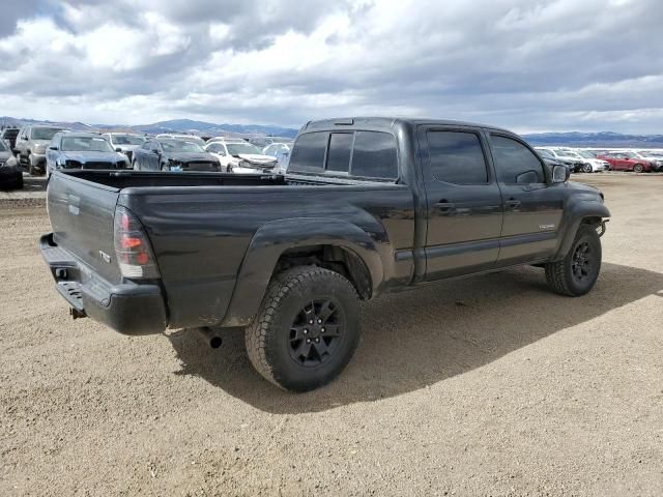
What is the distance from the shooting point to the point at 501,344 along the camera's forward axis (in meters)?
4.47

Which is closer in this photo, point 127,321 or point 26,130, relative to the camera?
point 127,321

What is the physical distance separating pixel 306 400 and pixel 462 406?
1009 millimetres

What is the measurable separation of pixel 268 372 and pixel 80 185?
1714mm

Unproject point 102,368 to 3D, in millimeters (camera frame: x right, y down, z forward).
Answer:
(-1632, 851, 3791)

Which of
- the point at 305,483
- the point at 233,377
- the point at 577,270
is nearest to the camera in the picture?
the point at 305,483

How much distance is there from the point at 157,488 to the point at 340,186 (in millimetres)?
2126

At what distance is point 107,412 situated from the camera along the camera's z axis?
10.6ft

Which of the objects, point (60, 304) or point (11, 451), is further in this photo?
point (60, 304)

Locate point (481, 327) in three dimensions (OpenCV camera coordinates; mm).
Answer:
(1368, 724, 4871)

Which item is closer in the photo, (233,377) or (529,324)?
(233,377)

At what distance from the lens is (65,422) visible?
311 centimetres

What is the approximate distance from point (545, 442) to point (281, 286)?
180cm

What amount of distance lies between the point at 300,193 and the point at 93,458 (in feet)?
6.26

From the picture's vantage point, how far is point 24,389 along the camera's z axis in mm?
3443

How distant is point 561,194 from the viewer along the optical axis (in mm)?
5492

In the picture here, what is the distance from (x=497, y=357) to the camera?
4.19 metres

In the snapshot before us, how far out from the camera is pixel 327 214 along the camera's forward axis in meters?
3.55

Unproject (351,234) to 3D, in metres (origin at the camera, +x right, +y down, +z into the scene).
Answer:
(0.14, -0.09, 3.61)

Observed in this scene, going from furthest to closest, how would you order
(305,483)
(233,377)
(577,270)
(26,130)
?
(26,130)
(577,270)
(233,377)
(305,483)

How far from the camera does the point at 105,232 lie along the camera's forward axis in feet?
10.0

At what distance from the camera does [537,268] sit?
7180 millimetres

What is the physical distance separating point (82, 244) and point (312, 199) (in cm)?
153
